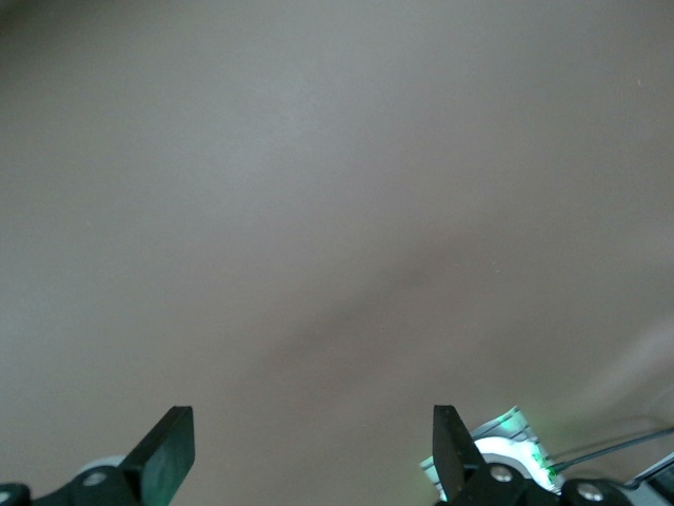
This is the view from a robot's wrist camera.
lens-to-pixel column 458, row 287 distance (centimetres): 65.0
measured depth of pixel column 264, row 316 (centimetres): 64.0
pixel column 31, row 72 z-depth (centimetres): 55.0
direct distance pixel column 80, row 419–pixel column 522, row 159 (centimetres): 81.0
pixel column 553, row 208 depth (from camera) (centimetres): 63.3
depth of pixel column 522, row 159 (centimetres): 61.6
